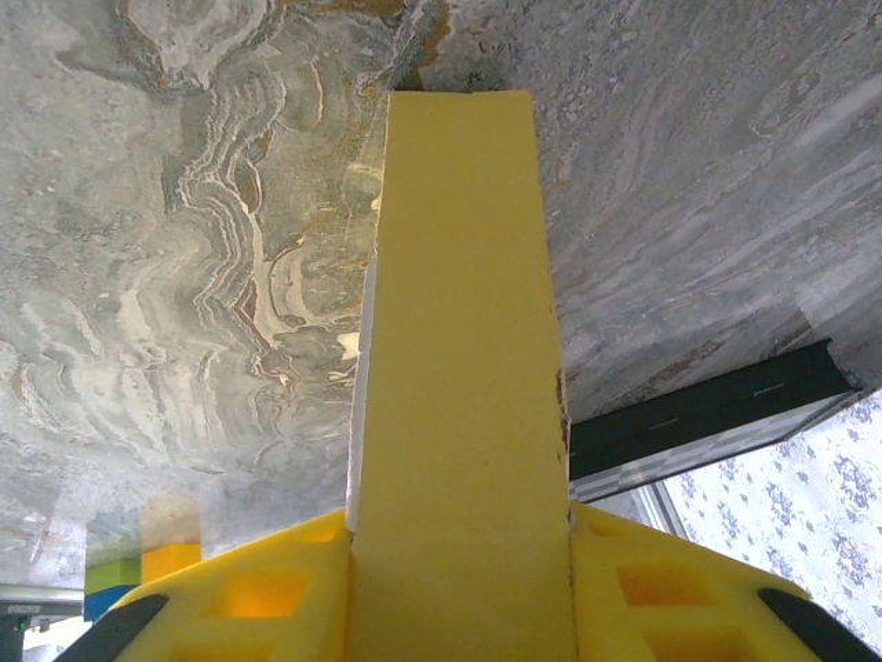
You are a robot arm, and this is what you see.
end effector aim correction toward the box at pixel (462, 345) - right: 0.1 cm and up: 3.3 cm
approach-axis distance from the fingertips to the box at pixel (462, 345) - 0.8 cm
